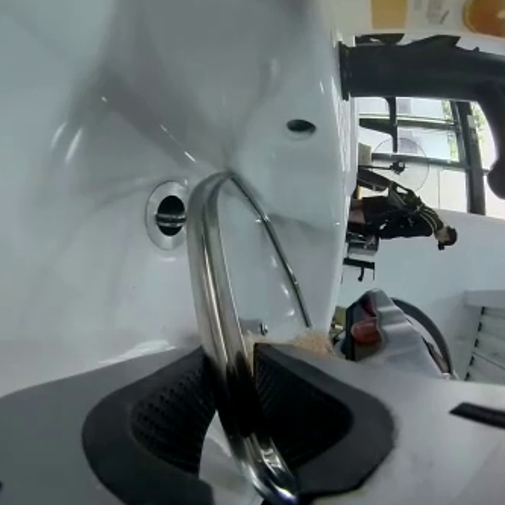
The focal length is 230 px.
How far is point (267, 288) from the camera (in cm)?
31.7
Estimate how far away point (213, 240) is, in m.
0.11
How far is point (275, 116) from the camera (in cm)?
14.7
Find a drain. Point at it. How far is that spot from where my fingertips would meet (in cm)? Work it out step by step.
Where the fingertips would meet: at (248, 339), depth ≈ 11.0 cm
Drain: at (166, 216), depth ≈ 18.3 cm
Ahead = object depth - fingertip depth = 18.3 - 11.0 = 7.3 cm
Right of the fingertips ≈ -6.3 cm
Down from the fingertips ≈ -6.8 cm
Distance = sqrt(ahead^2 + right^2 + down^2) = sqrt(7.3^2 + (-6.3)^2 + (-6.8)^2) = 11.8 cm
